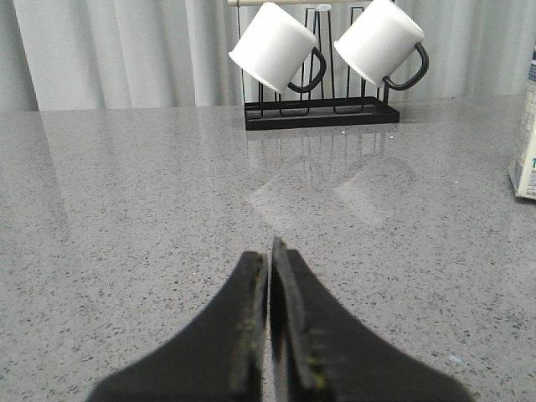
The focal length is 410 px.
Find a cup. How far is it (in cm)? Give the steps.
Location: (274, 46)
Endpoints: (247, 27), (319, 81)
Apparent span = √((319 - 247)² + (81 - 27)²) = 90 px
True span ≈ 12.3 cm
Distance = focal length · true span / apparent span = 410 · 12.3 / 90 = 56.0 cm
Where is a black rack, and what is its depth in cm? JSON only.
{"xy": [321, 105], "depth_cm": 70.1}
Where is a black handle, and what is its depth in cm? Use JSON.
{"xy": [415, 79], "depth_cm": 54.5}
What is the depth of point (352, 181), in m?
0.408
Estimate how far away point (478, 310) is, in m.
0.231
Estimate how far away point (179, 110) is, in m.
0.733
